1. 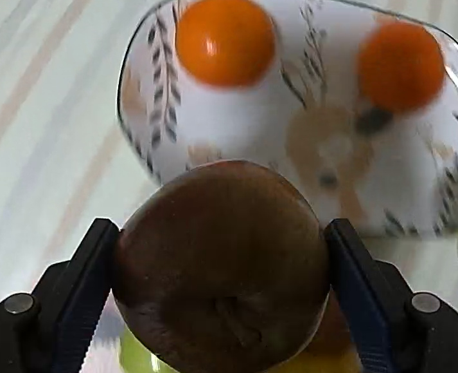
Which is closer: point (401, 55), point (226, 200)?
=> point (226, 200)
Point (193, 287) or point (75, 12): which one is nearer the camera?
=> point (193, 287)
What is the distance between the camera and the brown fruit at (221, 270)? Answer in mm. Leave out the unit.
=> 93
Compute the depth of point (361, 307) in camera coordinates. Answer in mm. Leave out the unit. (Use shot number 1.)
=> 85
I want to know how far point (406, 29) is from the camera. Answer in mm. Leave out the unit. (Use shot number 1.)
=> 222
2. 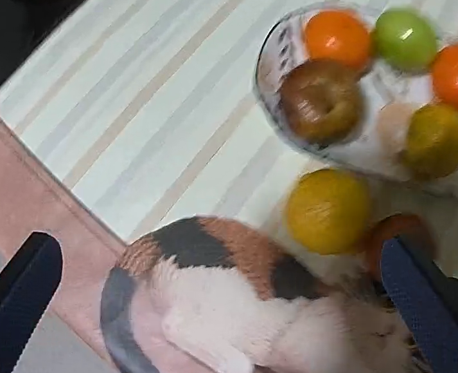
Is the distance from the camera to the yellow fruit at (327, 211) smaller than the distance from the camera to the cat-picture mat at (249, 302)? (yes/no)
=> yes
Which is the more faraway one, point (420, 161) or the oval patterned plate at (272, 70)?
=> oval patterned plate at (272, 70)
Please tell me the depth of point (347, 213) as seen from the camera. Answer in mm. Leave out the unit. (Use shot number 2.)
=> 252
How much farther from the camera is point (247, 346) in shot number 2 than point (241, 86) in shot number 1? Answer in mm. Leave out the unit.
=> 53
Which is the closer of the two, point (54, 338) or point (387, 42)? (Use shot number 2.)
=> point (387, 42)
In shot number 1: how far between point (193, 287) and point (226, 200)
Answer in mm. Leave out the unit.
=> 23
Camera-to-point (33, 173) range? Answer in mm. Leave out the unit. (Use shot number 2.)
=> 334
